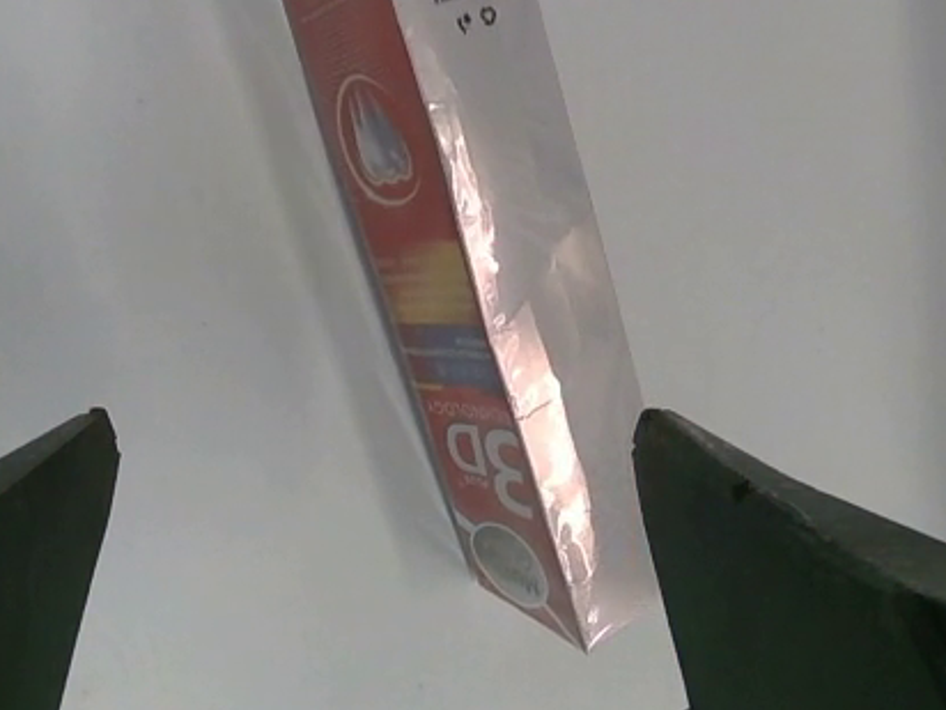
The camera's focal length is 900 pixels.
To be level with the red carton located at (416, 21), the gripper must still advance 10.0 centimeters.
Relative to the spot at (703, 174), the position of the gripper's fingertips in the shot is lower.
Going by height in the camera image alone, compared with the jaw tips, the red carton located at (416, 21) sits higher.
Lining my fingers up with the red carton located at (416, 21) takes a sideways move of 1.0 centimeters right.
